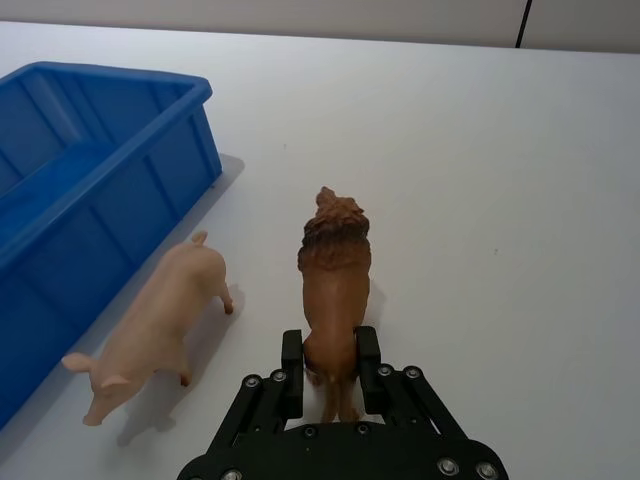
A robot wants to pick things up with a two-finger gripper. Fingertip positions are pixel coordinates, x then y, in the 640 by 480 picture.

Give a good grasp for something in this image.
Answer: [[91, 352], [181, 426]]

